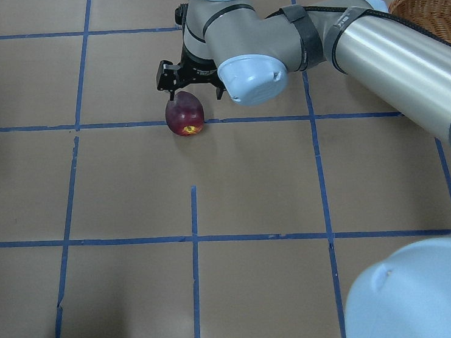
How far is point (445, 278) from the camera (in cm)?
19.8
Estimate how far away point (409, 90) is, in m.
0.393
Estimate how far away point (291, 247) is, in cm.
77.1
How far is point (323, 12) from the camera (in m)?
0.519
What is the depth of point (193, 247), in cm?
77.6
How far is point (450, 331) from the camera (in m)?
0.182
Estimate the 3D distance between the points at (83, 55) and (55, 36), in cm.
9.0
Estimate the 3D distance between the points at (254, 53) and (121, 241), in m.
0.463
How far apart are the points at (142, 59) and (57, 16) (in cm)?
25.4
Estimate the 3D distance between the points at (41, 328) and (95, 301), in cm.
10.2
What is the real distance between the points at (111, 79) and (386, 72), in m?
0.634
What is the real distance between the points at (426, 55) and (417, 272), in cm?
25.4
